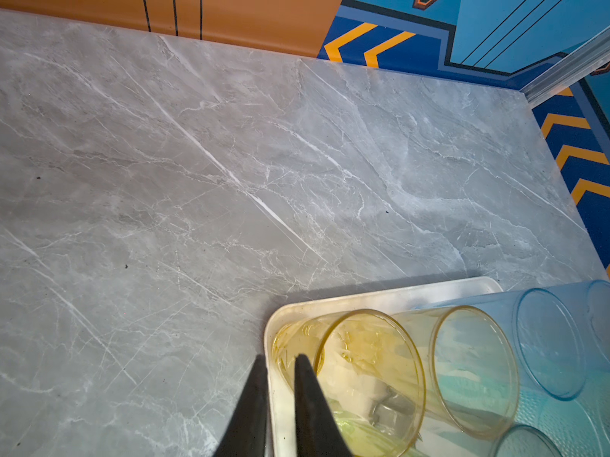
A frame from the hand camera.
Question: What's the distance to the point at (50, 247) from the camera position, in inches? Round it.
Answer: The depth is 9 inches.

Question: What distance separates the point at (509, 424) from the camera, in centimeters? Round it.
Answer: Depth: 20 centimeters.

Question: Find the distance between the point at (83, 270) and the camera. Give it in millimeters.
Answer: 238 millimeters from the camera.

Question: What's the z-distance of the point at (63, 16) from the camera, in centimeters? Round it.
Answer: Somewhere near 31 centimeters.

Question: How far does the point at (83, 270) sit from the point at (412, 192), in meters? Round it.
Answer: Close to 0.45 meters.

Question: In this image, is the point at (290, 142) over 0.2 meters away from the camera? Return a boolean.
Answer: true

